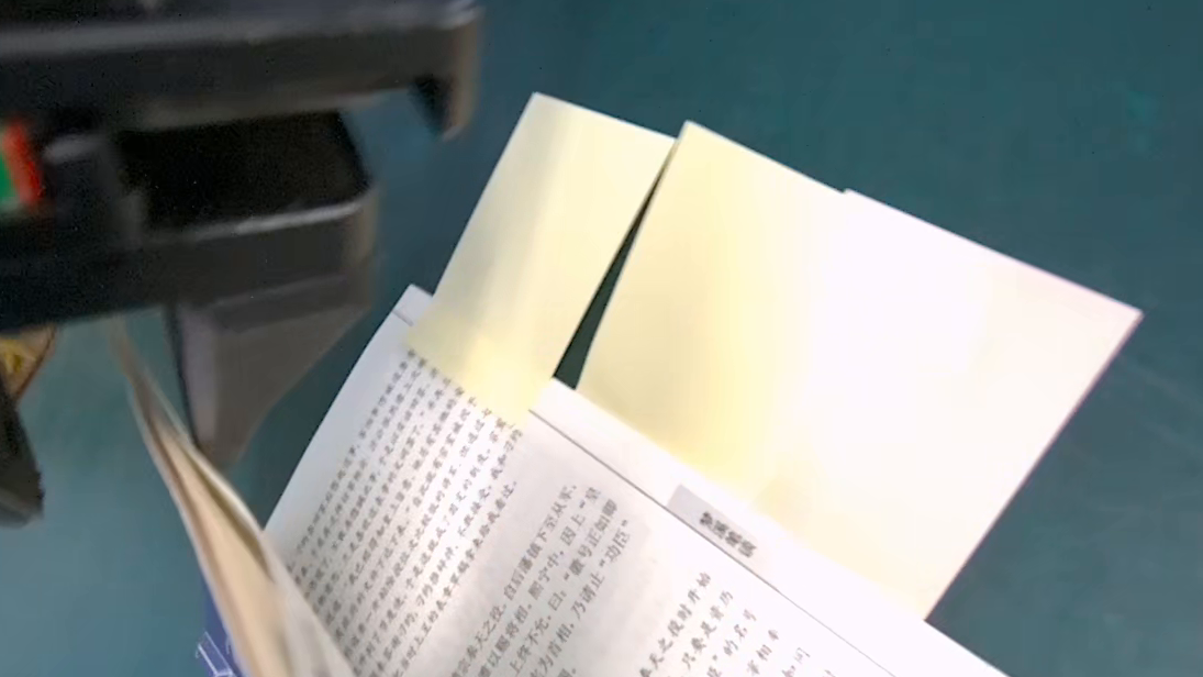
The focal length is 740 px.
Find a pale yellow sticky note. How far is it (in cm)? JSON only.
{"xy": [577, 168], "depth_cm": 20.2}
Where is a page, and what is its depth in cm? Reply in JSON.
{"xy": [621, 663], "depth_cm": 16.4}
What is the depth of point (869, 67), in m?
0.168
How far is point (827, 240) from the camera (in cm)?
16.3
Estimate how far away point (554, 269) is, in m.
0.198
